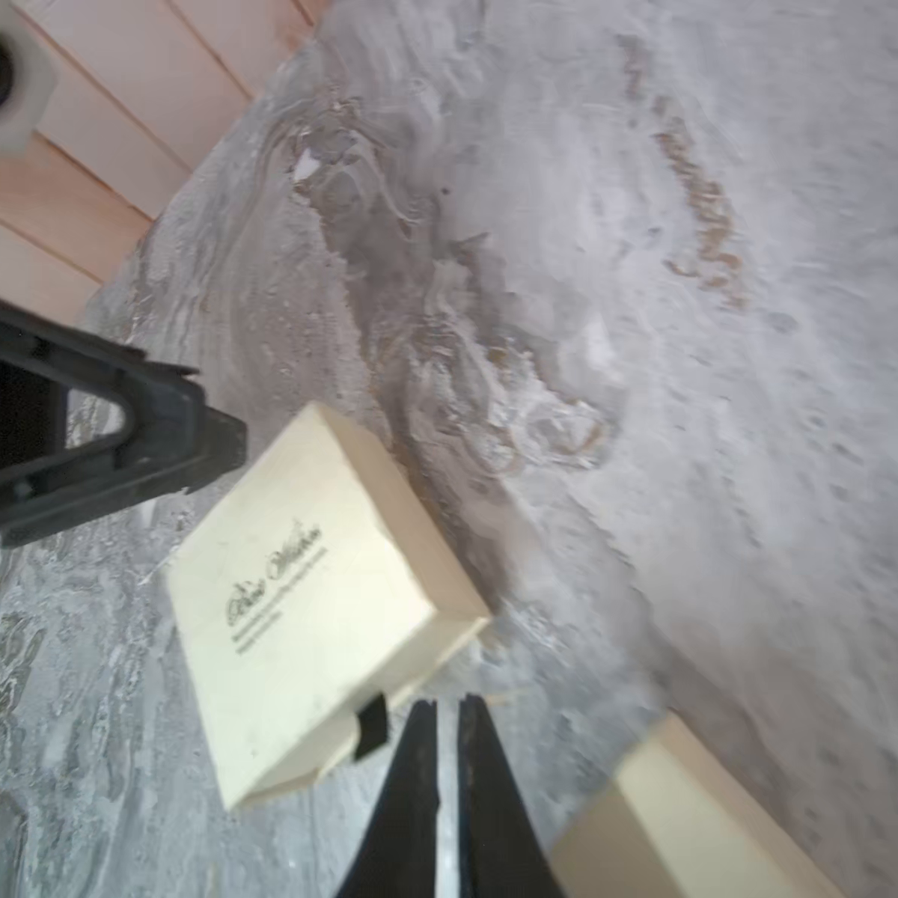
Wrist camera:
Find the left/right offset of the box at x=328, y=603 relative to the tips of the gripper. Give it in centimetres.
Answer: left 3.3 cm
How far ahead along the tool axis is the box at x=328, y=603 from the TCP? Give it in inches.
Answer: about 1.5 in
